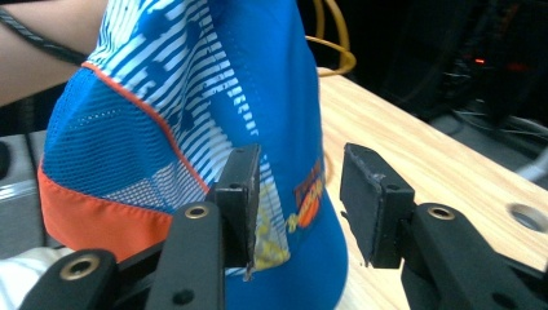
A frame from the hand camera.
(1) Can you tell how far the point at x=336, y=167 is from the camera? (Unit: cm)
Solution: About 44.9 cm from the camera.
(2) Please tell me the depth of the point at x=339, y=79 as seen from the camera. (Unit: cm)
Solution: The camera is 72.3 cm from the point at x=339, y=79.
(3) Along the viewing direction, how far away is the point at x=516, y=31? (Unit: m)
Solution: It's roughly 1.546 m from the lens.
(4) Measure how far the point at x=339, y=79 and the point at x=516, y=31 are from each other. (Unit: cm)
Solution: Somewhere around 151.4 cm.
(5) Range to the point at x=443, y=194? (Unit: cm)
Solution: It's about 41.3 cm away.
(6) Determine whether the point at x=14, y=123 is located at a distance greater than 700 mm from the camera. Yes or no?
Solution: Yes
